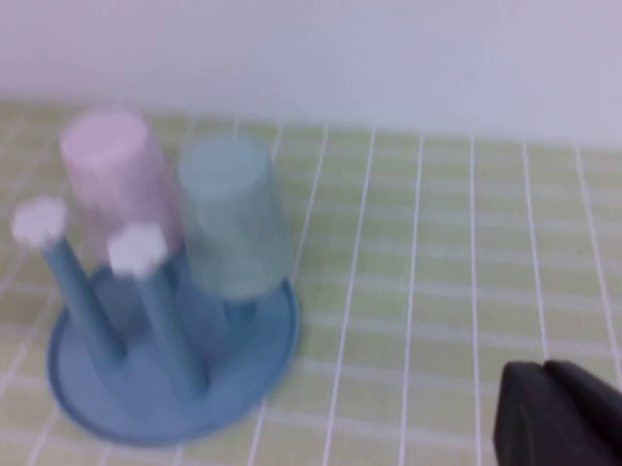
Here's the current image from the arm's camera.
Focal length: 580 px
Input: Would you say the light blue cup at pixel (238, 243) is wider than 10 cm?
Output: no
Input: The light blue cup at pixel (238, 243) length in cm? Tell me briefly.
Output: Maybe 11.1 cm.
